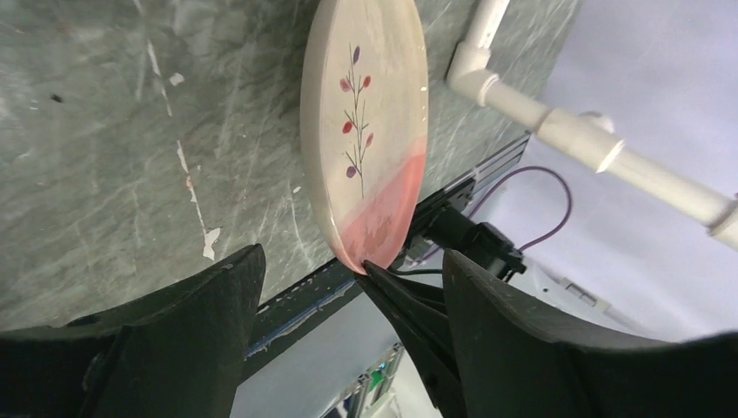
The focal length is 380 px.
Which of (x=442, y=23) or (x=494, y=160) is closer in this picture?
(x=442, y=23)

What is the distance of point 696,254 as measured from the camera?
1.985 feet

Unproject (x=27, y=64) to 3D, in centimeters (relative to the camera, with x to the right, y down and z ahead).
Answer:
(-14.4, -6.2, 15.7)

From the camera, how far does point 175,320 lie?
0.265 ft

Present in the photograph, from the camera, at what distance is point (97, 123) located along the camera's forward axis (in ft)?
0.619

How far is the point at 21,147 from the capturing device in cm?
17.2

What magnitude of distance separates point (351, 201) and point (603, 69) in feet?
1.845

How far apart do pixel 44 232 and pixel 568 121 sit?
37.8cm

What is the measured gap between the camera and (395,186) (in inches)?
11.55

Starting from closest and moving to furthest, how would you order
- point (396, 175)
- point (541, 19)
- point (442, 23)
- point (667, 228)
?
1. point (396, 175)
2. point (442, 23)
3. point (541, 19)
4. point (667, 228)

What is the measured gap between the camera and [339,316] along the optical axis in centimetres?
55.8

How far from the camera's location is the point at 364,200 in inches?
9.60

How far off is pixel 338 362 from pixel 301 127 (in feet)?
1.966

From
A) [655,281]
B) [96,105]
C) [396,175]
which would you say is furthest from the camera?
[655,281]

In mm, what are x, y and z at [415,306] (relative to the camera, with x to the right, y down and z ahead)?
(29, 57, 226)

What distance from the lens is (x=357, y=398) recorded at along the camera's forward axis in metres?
0.911

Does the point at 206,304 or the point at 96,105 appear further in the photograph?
the point at 96,105

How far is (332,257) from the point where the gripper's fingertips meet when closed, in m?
0.302

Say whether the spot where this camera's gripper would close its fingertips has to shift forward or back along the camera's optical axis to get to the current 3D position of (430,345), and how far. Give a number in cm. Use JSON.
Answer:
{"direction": "forward", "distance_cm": 6.6}

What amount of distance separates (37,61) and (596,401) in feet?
0.734

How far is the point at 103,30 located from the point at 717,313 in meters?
0.879

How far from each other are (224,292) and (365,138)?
0.493ft

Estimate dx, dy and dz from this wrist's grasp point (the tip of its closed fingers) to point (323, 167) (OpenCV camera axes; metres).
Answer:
(-0.016, -0.039, 0.038)

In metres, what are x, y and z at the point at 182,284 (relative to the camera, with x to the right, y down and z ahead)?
(-0.050, 0.020, 0.101)

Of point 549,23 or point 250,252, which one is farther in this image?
point 549,23

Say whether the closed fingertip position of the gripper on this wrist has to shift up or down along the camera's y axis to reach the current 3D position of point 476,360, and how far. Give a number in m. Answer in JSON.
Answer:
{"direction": "down", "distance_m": 0.023}

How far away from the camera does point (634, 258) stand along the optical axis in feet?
2.238
